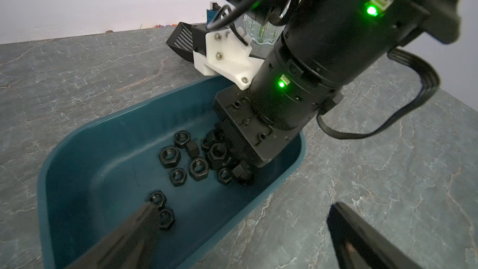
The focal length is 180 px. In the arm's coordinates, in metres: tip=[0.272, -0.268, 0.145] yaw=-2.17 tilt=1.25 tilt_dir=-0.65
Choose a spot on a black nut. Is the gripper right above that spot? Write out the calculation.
Black nut: pixel (167, 219)
Going straight down, the gripper lands at: (222, 254)
Error right in the picture ≈ -0.061 m
Error up in the picture ≈ 0.026 m
Picture right, in the arm's axes = (cos(yaw), sin(yaw)) = (cos(-2.17), sin(-2.17)) = (-0.564, -0.826)
Picture up, in the arm's axes = (-sin(yaw), cos(yaw)) = (0.826, -0.564)
Move = error right × picture right + error up × picture up = -0.061 × (-0.564, -0.826) + 0.026 × (0.826, -0.564) = (0.056, 0.036) m
New position = tip + move = (0.272, -0.268) + (0.056, 0.036) = (0.328, -0.232) m
Distance to move = √(0.056² + 0.036²) = 0.067 m
Lined up (within 0.02 m)? 0.067 ≥ 0.02, so no
